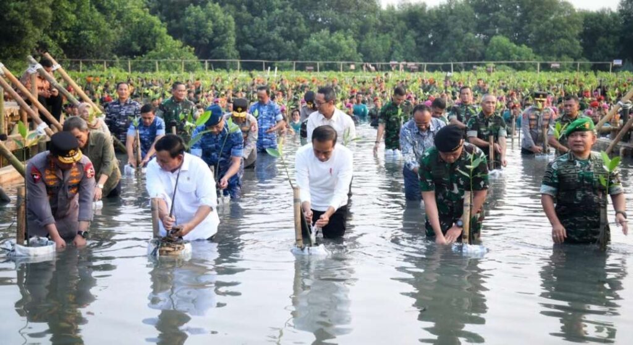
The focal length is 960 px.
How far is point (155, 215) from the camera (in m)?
8.39
